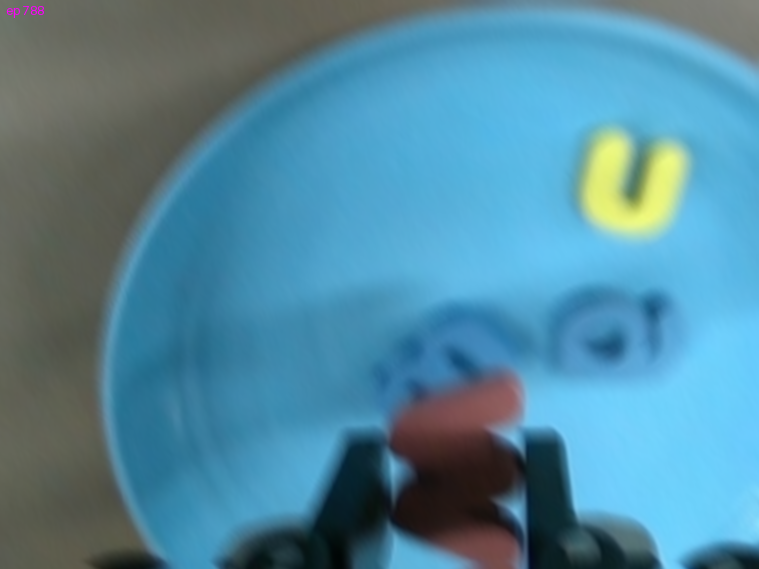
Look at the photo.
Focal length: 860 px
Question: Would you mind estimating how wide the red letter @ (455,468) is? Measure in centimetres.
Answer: ~1.8 cm

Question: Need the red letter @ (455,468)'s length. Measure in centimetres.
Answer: ~2.8 cm

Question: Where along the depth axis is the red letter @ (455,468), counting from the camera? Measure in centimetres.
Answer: ~13.9 cm

